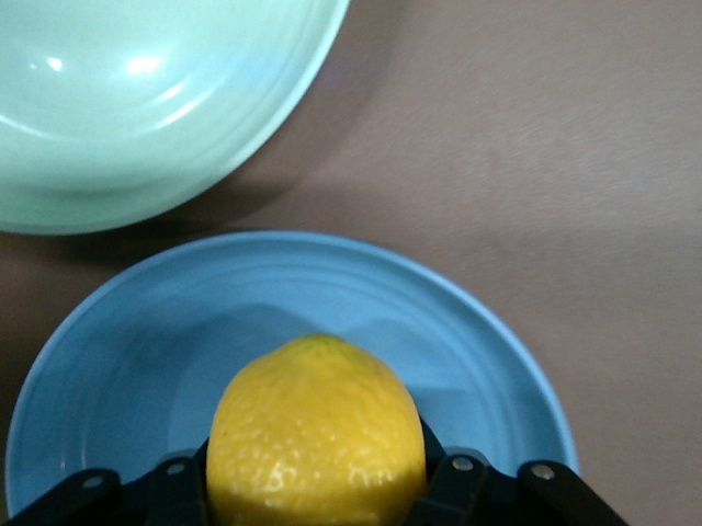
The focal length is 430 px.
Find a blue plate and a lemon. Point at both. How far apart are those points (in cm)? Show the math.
Blue plate: at (127, 380), depth ≈ 16.2 cm
Lemon: at (318, 441), depth ≈ 10.6 cm
Difference in the image plane ≈ 7.8 cm
Depth difference = 16.2 − 10.6 = 5.6 cm
Straight-line distance = √(difference in the image plane² + depth difference²) = √(7.8² + 5.6²) = 9.6 cm
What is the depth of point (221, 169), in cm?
12.9
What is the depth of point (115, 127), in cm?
14.7
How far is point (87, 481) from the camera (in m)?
0.103
